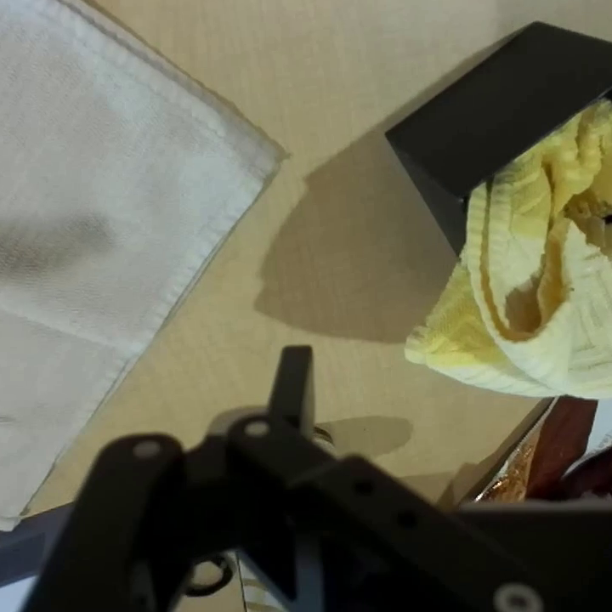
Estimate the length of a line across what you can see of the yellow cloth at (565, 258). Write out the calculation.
Actual span ≈ 13.5 cm
Edge pixels: (550, 134), (582, 396)
Span in the image = √((582 - 550)² + (396 - 134)²) = 264 px
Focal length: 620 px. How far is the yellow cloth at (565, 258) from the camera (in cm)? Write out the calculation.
Depth = focal length × actual span / span in the image = 620 × 13.5 / 264 = 31.7 cm
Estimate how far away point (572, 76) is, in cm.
33.0
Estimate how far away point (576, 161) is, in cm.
32.8
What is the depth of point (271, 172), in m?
0.388
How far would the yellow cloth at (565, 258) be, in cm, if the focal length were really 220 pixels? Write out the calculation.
Depth = focal length × actual span / span in the image = 220 × 13.5 / 264 = 11.2 cm
